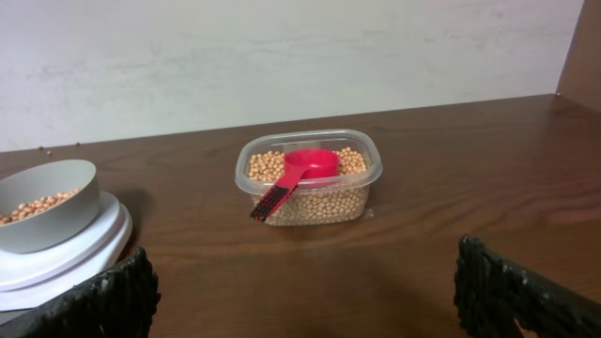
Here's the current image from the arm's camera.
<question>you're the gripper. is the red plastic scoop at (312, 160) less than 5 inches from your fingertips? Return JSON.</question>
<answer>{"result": false}</answer>
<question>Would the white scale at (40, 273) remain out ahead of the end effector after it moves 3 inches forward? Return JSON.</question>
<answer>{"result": true}</answer>
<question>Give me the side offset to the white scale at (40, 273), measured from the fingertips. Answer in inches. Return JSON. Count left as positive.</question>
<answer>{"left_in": 9.3}</answer>
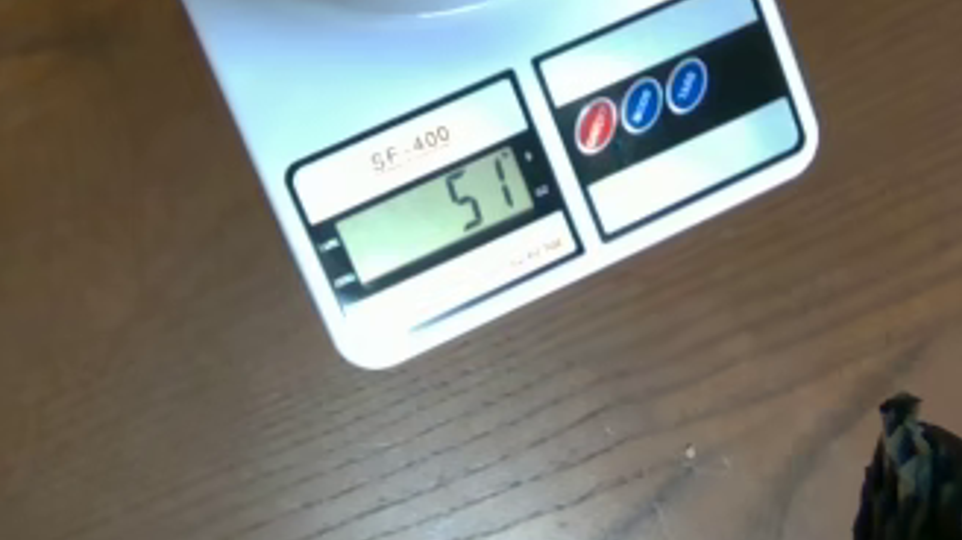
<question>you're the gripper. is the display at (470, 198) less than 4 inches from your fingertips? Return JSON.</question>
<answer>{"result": false}</answer>
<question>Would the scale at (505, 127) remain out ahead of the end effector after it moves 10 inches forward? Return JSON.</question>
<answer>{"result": false}</answer>
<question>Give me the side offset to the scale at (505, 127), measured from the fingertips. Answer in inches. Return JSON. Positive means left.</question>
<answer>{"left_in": -0.9}</answer>
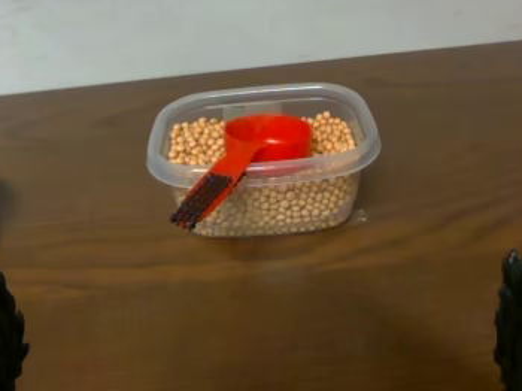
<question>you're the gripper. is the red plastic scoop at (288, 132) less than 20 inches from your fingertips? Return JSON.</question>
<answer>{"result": true}</answer>
